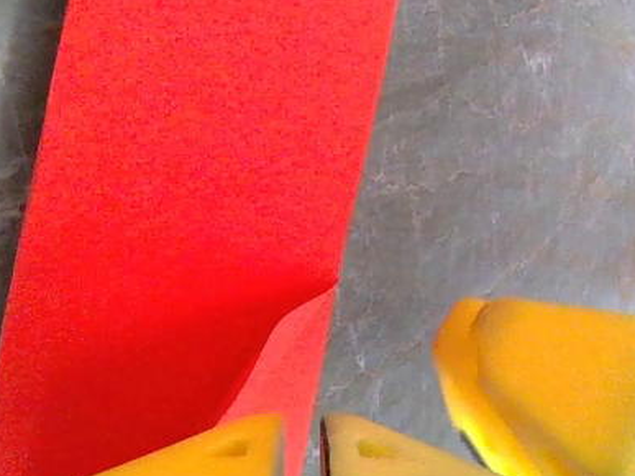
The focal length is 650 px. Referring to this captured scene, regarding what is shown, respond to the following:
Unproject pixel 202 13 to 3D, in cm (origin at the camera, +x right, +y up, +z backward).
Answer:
(-2.2, 4.3, -12.1)

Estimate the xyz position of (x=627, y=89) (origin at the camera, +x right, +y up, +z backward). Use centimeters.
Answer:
(18.8, 9.0, -39.1)

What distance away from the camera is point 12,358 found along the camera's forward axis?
0.347ft

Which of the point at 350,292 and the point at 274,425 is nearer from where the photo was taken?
the point at 274,425

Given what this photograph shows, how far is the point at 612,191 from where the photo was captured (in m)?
0.406

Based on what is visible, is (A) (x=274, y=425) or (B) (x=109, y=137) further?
(B) (x=109, y=137)

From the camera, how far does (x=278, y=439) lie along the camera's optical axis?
87 millimetres

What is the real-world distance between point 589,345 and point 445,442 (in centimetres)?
16.1

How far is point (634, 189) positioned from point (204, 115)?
1.326ft

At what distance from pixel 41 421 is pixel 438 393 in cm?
16.9

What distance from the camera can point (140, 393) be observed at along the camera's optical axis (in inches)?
5.05

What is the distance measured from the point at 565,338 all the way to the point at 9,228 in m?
0.099

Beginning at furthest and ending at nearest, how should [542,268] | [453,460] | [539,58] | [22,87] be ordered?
[542,268], [539,58], [22,87], [453,460]

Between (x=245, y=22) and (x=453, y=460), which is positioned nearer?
(x=453, y=460)

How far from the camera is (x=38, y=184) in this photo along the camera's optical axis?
10.3 cm

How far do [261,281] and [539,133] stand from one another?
0.600 feet

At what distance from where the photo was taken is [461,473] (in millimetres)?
74

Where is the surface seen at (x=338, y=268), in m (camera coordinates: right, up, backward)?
(0.006, -0.008, -0.177)

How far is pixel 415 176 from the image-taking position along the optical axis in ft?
0.673

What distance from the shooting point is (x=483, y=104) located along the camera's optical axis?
0.235m

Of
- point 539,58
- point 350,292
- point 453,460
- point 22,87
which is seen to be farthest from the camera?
point 539,58

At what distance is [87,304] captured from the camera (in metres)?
0.115
